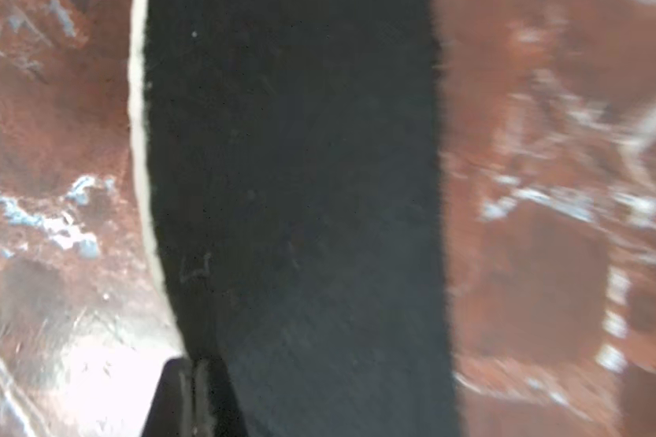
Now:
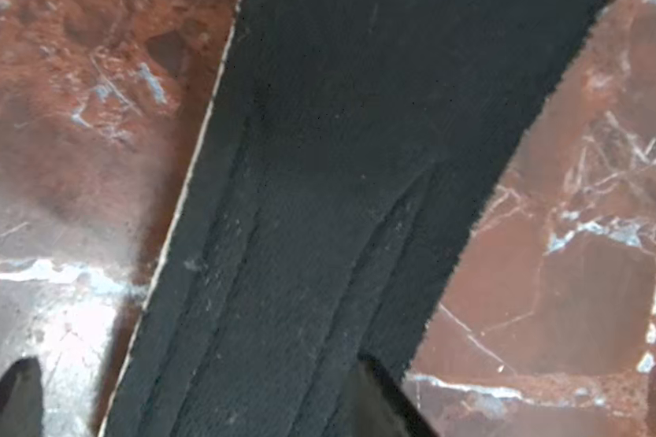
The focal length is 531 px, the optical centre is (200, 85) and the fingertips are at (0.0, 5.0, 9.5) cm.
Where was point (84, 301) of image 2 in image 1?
out of view
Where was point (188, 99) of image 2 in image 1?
[97, 33]
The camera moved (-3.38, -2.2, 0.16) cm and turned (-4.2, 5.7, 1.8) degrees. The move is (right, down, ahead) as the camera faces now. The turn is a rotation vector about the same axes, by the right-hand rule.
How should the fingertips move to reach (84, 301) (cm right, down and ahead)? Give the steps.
In image 1: out of view, so can't triangulate
Depth ≈ 12.5 cm
Right of the camera ≈ -2.7 cm
Down from the camera ≈ 4.8 cm
From the fingertips = (right, down, depth) − fingertips = (-2.7, 4.8, 12.5) − (0.0, 5.0, 9.5) = (-2.7, -0.2, 3.0) cm
Is that point where the fingertips would close? no
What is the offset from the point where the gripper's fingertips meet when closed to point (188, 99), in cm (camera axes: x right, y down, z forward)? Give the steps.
In image 1: (97, 33)
Lens distortion: small
Without the rotation = (97, 33) rotated by (4.2, -5.7, -1.8) degrees = (37, -4)
Shift in x = 37 − 188 = -151 px
Pixels from centre = 37 − 200 = -163 px
Depth = (focal length × move right − pixels from centre × move ahead) ÷ shift = (531 × (-3.38) − (-163) × 0.16) ÷ (-151) = (-1794.78 − (-26.08)) ÷ (-151) = -1768.7 ÷ (-151) = 11.7 cm
Right of the camera = (x − centre x) × depth ÷ focal length = (188 − 200) × 11.7 ÷ 531 = -0.3 cm
Down from the camera = (y − centre y) × depth ÷ focal length = (99 − 85) × 11.7 ÷ 531 = 0.3 cm
From the fingertips = (right, down, depth) − fingertips = (-0.3, 0.3, 11.7) − (0.0, 5.0, 9.5) = (-0.3, -4.7, 2.2) cm
Is that point where the fingertips would close? no
